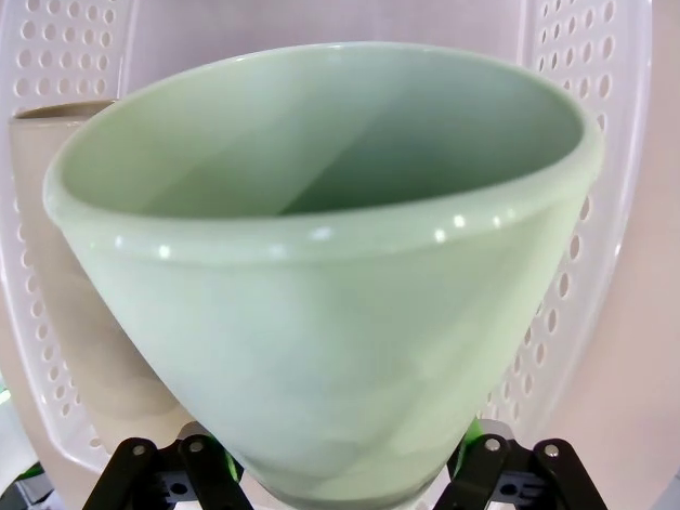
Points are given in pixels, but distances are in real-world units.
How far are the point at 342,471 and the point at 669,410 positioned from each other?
251mm

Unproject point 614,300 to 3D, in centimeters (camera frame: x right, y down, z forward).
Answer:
(14.0, 2.2, 16.6)

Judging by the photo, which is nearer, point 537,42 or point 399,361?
point 399,361

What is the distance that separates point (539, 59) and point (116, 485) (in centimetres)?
20.2

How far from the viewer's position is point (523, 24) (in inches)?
5.32

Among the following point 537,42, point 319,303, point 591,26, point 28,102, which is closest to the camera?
point 319,303

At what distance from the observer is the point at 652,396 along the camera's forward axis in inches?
7.06

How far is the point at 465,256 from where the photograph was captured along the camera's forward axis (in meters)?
0.050

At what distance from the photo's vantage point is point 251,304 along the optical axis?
0.050m

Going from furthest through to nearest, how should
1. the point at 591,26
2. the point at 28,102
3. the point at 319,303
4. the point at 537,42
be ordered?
the point at 537,42
the point at 28,102
the point at 591,26
the point at 319,303

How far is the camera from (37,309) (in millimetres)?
138

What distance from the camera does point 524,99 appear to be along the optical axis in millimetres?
75

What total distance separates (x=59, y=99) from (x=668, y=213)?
287 mm

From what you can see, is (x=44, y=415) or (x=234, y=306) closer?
(x=234, y=306)

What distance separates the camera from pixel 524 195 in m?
0.050

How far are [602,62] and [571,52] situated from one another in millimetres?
24

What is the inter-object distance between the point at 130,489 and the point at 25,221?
11.6 cm

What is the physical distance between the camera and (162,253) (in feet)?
0.160

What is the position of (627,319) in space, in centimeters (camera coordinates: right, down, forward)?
(15.2, 3.3, 16.8)

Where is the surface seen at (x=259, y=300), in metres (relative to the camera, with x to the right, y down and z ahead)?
(-0.010, 0.006, 0.050)

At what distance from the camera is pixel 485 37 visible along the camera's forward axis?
0.140 metres

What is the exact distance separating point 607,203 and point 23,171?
7.75 inches

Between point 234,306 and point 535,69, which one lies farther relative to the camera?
point 535,69
